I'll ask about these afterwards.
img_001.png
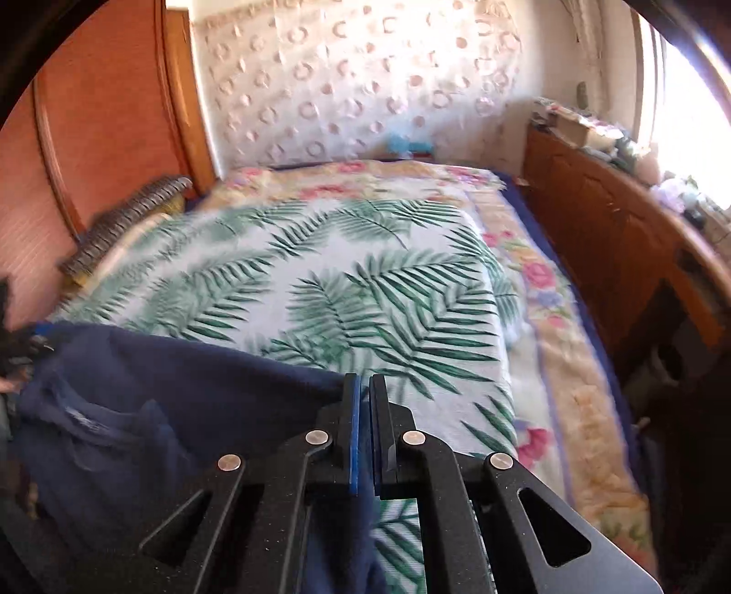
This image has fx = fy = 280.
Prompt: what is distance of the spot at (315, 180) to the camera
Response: 1.22 metres

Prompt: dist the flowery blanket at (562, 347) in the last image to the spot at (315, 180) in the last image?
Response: 1.21 metres

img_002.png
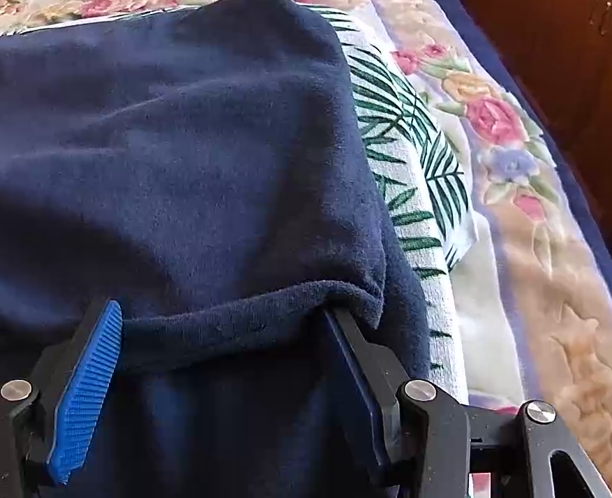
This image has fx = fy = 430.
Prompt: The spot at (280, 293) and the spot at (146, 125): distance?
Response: 0.09 metres

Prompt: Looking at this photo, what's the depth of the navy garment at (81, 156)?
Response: 0.14 metres

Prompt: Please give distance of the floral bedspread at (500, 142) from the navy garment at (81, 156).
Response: 0.58 metres

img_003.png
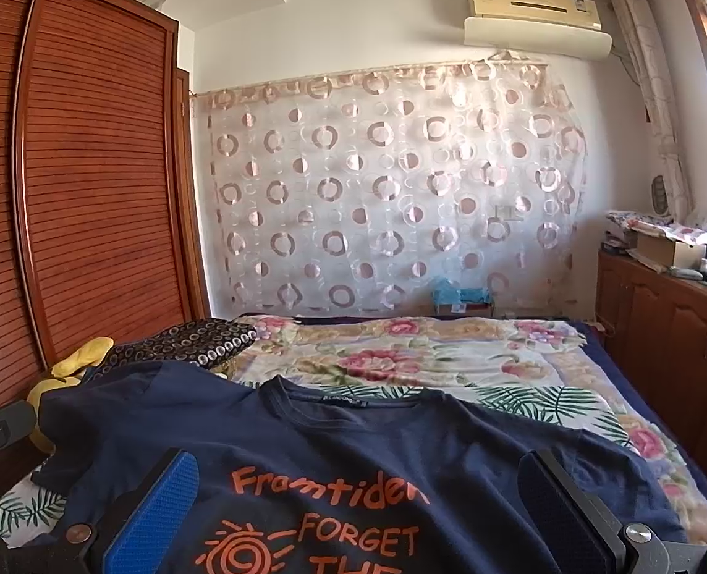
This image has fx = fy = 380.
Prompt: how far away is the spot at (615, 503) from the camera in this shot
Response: 0.21 metres

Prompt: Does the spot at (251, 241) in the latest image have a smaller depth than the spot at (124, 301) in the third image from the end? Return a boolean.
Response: false

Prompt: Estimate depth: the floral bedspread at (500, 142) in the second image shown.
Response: 0.57 metres

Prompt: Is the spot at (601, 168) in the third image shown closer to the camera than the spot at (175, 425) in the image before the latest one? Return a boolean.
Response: false

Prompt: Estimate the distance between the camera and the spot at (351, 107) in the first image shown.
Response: 1.60 metres

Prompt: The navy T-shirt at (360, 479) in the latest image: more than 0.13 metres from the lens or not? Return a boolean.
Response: true

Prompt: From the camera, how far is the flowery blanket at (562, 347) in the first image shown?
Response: 0.47 metres

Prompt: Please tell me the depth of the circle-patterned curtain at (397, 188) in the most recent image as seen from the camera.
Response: 2.07 metres

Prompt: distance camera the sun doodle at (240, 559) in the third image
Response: 0.21 metres

